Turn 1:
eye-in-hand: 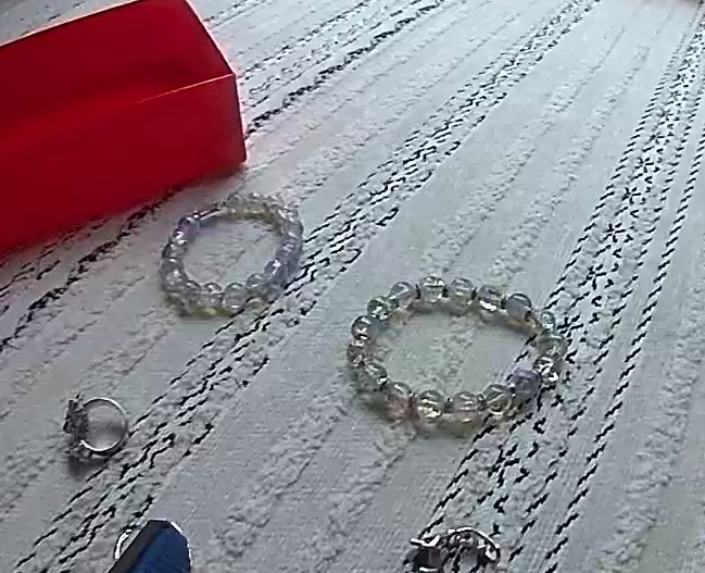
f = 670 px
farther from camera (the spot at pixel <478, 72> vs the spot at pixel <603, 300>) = the spot at pixel <478, 72>
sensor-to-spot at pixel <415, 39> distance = 449 mm
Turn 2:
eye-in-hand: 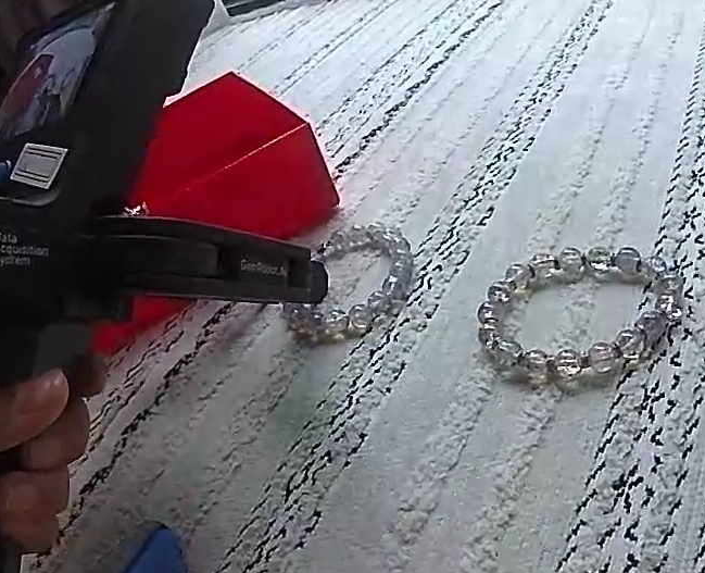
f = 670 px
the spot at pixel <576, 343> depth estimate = 227 mm
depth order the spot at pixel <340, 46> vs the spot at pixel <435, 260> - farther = the spot at pixel <340, 46>
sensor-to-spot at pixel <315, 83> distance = 542 mm
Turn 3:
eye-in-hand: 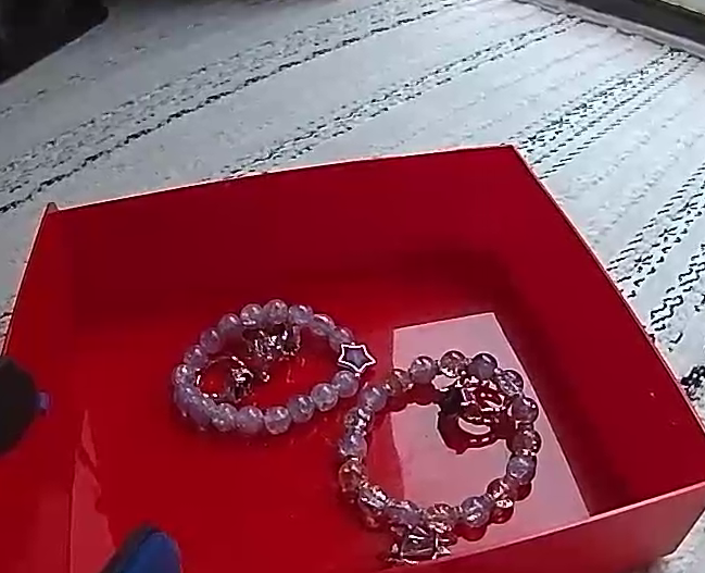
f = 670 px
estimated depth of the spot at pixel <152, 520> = 211 mm
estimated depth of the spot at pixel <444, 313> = 277 mm
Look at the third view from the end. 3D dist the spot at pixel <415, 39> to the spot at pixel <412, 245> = 229 mm
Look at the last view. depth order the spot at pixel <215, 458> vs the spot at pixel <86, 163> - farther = the spot at pixel <86, 163>
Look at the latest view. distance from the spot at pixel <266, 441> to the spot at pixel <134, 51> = 438 mm
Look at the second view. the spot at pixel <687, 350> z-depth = 205 mm
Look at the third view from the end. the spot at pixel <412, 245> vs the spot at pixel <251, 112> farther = the spot at pixel <251, 112>
